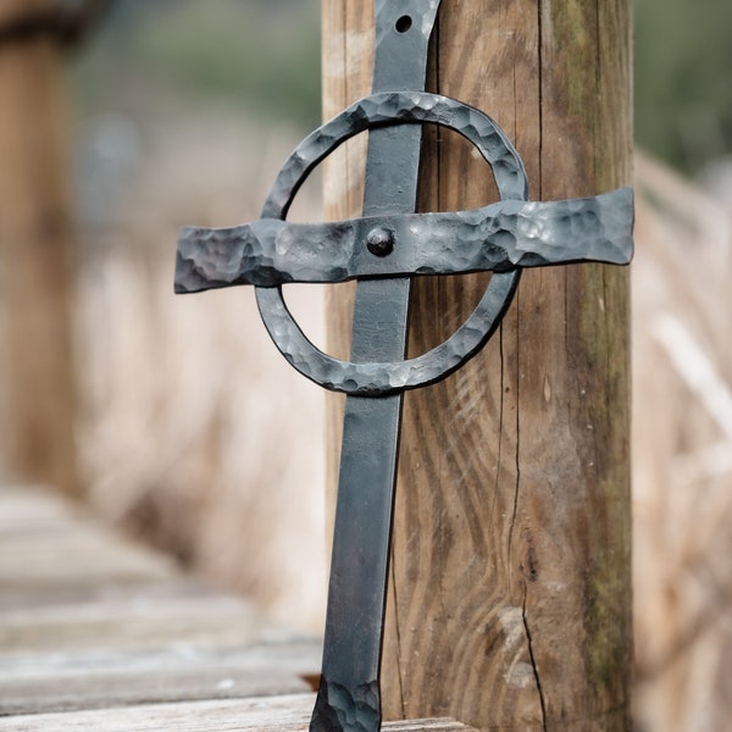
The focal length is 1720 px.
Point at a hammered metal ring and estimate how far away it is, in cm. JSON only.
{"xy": [494, 289], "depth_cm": 61.2}
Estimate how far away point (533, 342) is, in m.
0.652
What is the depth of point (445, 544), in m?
0.660
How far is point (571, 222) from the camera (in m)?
0.607
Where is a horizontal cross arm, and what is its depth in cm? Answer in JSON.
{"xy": [410, 243], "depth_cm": 62.9}
